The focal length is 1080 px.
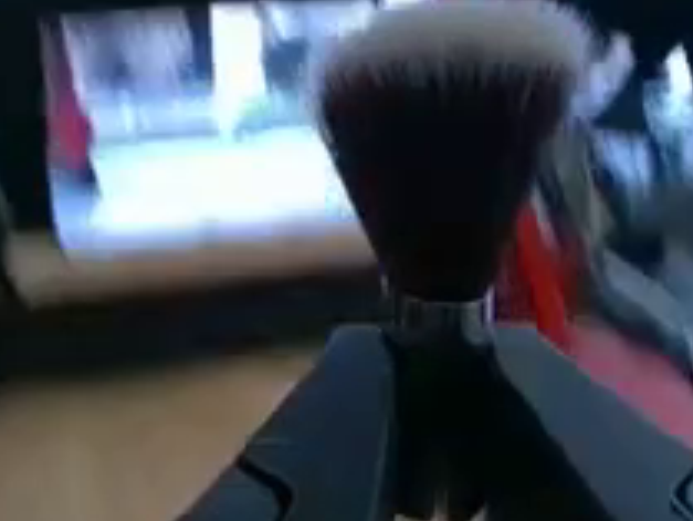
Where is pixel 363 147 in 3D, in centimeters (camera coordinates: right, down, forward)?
(0.1, -1.0, 9.4)

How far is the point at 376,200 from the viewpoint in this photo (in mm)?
96

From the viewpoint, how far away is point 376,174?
94 millimetres

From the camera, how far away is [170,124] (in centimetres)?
335.7

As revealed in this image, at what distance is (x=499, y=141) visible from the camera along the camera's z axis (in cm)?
9.2

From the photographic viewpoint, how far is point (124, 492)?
424mm

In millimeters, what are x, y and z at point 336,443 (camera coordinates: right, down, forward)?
(-1, 13, 78)

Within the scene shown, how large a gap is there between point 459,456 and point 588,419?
0.02 m

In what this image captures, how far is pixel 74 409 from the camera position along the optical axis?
0.48 metres

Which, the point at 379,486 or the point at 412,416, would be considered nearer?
the point at 379,486

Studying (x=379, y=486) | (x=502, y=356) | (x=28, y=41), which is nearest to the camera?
(x=379, y=486)

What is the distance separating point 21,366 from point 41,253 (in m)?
0.13

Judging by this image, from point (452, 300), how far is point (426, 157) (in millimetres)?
14

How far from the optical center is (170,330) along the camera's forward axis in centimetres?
53.1

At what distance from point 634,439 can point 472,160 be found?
27 millimetres

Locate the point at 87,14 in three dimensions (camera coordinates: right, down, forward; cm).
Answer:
(-21.3, -20.2, 87.2)

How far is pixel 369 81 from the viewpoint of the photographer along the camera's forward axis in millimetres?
92

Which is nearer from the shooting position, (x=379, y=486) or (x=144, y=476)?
(x=379, y=486)

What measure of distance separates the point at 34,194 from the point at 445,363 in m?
0.85

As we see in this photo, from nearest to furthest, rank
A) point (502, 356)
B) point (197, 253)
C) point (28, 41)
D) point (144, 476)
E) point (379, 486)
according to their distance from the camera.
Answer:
point (379, 486), point (502, 356), point (144, 476), point (197, 253), point (28, 41)

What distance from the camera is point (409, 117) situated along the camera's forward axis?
9.1cm

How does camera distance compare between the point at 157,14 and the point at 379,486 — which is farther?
the point at 157,14

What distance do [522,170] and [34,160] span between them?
848mm
